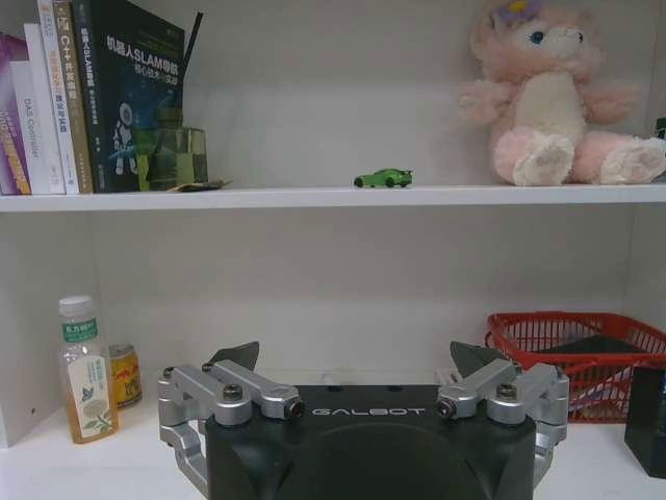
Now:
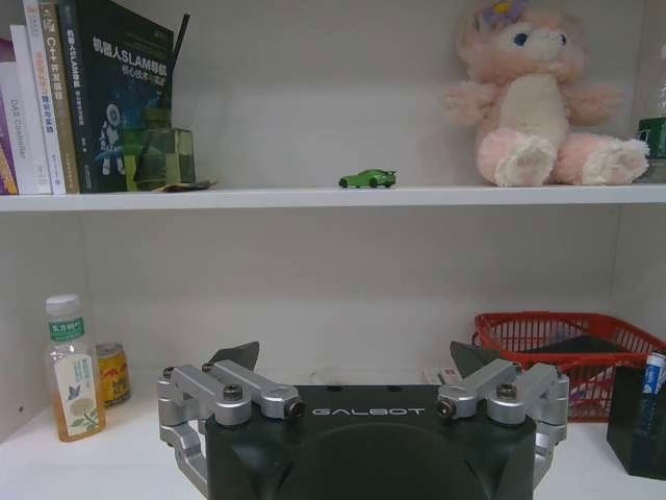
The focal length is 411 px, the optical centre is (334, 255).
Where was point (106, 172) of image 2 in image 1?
[120, 172]
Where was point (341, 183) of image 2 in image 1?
[357, 183]
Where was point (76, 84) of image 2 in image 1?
[90, 83]
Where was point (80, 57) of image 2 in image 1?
[94, 56]
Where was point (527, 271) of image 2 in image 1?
[540, 271]
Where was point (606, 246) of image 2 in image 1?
[619, 245]
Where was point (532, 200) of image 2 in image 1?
[552, 199]
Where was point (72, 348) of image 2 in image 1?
[85, 349]
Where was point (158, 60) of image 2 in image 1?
[170, 59]
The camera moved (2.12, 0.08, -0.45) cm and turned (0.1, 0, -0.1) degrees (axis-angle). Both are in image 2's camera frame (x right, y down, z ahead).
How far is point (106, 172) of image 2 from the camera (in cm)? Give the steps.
Same point in image 1: (120, 172)
Lens distortion: small
With the camera's turn undone = (120, 172) rotated by (-0.1, 0, 0.1) degrees = (120, 172)
Disparity in x = 120 − 106 = 14 px
Pixels from centre = 120 − 334 = -214 px
Depth = (focal length × move right − pixels from centre × move ahead) ÷ disparity = (411 × 2.12 − (-214) × (-0.45)) ÷ 14 = (871.32 − 96.3) ÷ 14 = 775.02 ÷ 14 = 55.4 cm
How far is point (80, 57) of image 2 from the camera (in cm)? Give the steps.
Same point in image 1: (94, 56)
Lens distortion: small
With the camera's turn undone = (94, 56) rotated by (-0.1, 0, 0.1) degrees = (95, 56)
Disparity in x = 95 − 80 = 15 px
Pixels from centre = 95 − 334 = -239 px
Depth = (focal length × move right − pixels from centre × move ahead) ÷ disparity = (411 × 2.12 − (-239) × (-0.45)) ÷ 15 = (871.32 − 107.55) ÷ 15 = 763.77 ÷ 15 = 50.9 cm
